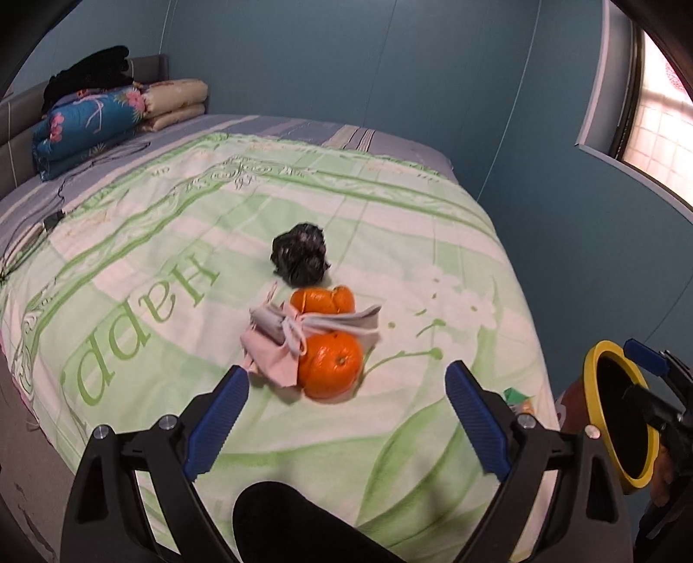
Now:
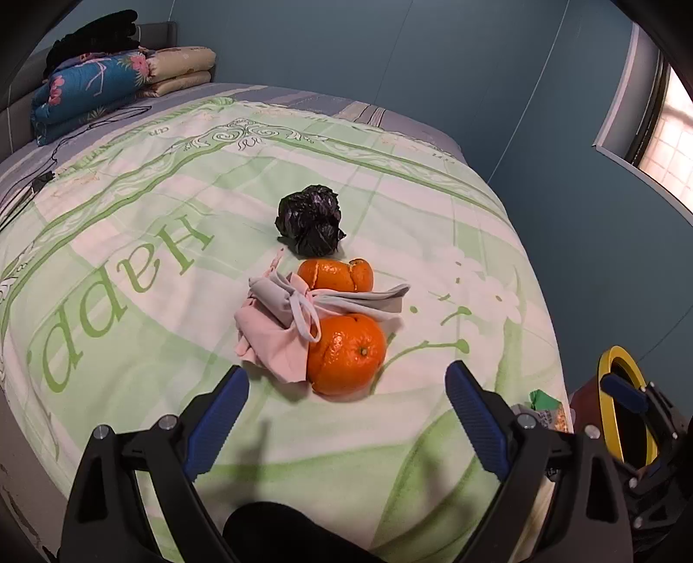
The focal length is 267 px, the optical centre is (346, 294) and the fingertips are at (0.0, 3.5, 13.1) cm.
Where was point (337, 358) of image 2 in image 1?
[320, 367]
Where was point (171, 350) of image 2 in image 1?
[189, 368]
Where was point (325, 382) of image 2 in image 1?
[312, 386]
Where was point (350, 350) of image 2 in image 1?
[331, 360]
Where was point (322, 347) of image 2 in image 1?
[308, 358]
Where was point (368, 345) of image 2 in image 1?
[345, 356]
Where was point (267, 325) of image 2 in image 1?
[265, 344]
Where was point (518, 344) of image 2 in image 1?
[492, 348]
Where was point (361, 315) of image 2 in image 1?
[340, 332]
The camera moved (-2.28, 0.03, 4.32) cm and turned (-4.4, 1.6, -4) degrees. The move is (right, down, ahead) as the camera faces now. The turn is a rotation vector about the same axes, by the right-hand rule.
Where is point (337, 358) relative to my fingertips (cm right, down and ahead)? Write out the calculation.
Match in image 1: (320, 367)
Lens distortion: small
With the camera's turn undone = (320, 367) rotated by (4.4, -1.6, 4) degrees = (309, 343)
Disparity in x = 309 - 337 = -28 px
Pixels from centre = 309 - 346 = -37 px
Depth = (focal length · move right - pixels from centre · move ahead) / disparity = (267 · (-2.28) - (-37) · 4.32) / (-28) = (-608.76 - (-159.84)) / (-28) = -448.92 / (-28) = 16.0 cm
Right of the camera ≈ -0.6 cm
Down from the camera ≈ 4.0 cm
Offset = (right, down, depth) - fingertips = (-0.6, 4.0, 16.0) - (0.0, 3.5, 13.1) = (-0.6, 0.5, 2.9) cm
Would the fingertips close on that exact spot? no
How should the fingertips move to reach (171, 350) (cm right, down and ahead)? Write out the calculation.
Match in image 1: (189, 368)
Lens distortion: too large to triangulate
Estimated depth ≈ 15.8 cm
Right of the camera ≈ -12.5 cm
Down from the camera ≈ 4.0 cm
Offset = (right, down, depth) - fingertips = (-12.5, 4.0, 15.8) - (0.0, 3.5, 13.1) = (-12.5, 0.5, 2.7) cm
Would the fingertips close on that exact spot? no
